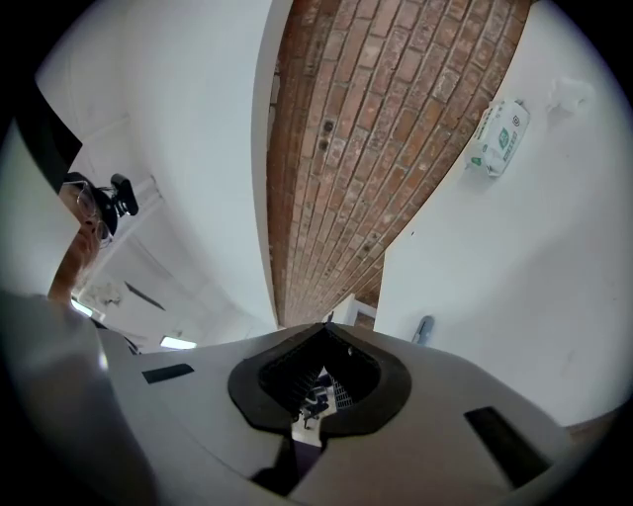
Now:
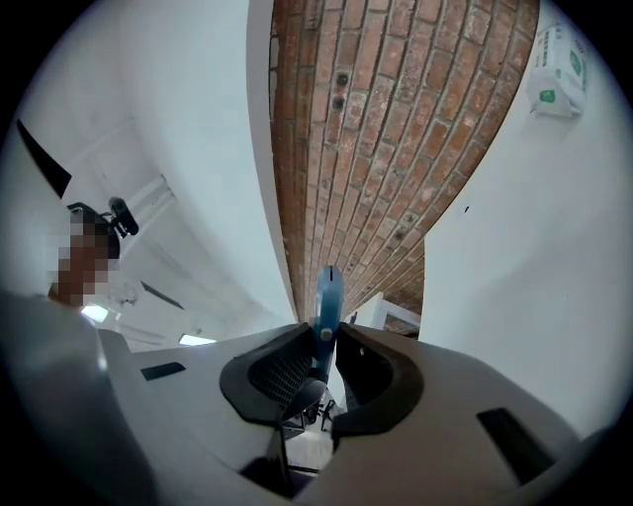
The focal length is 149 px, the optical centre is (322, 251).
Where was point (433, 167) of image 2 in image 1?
[392, 200]
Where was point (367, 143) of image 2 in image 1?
[343, 179]
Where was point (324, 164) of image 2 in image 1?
[309, 190]
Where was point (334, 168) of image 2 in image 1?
[317, 194]
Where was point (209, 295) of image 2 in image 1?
[189, 297]
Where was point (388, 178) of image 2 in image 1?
[357, 205]
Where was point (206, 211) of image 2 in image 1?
[196, 217]
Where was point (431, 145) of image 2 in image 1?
[391, 184]
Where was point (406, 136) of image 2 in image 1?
[372, 176]
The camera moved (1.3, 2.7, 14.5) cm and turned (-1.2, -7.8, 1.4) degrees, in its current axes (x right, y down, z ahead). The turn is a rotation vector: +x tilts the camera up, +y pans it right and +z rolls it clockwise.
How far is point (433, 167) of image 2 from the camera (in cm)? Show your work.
Match in image 1: (392, 200)
Lens distortion: too large to triangulate
Estimated depth ≈ 34.0 cm
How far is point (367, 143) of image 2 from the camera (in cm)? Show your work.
Match in image 1: (343, 179)
Lens distortion: too large to triangulate
Estimated depth ≈ 38.3 cm
